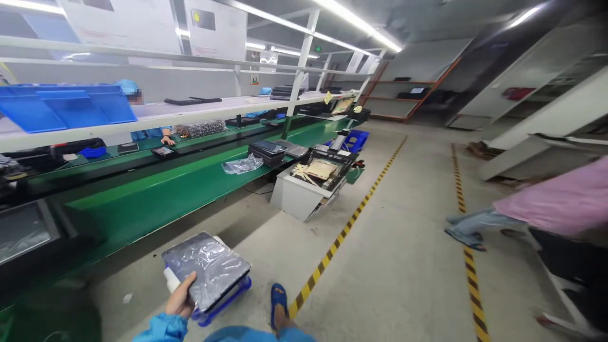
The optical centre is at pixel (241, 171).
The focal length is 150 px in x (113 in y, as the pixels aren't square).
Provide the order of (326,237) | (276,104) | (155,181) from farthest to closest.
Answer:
(326,237)
(276,104)
(155,181)

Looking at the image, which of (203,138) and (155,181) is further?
(203,138)

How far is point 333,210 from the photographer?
162.4 cm

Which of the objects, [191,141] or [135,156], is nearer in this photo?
[135,156]

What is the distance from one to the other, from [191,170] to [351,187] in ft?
6.840

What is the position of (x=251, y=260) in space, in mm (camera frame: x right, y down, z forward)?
(72, 887, 1121)

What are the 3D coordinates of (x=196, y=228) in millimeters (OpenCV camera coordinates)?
(-380, 640, 1253)

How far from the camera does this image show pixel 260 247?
3.991 feet

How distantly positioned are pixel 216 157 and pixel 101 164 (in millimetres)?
882

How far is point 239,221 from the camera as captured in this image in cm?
138.3

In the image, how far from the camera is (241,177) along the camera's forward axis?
3.270ft

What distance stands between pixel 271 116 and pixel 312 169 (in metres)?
1.702

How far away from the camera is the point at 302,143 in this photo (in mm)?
1796

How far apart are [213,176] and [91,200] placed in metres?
0.629

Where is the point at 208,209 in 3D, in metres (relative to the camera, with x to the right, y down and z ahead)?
(-0.292, 0.452, 1.318)

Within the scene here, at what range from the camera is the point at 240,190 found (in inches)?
65.21

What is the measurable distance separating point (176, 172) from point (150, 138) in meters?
1.126

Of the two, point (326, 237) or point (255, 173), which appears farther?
point (326, 237)

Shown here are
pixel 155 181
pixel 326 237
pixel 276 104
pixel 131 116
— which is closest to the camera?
pixel 131 116

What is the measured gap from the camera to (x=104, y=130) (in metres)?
0.608

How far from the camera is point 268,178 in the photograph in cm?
187.5

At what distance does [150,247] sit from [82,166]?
97.3 centimetres

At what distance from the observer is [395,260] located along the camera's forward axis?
121.5 centimetres
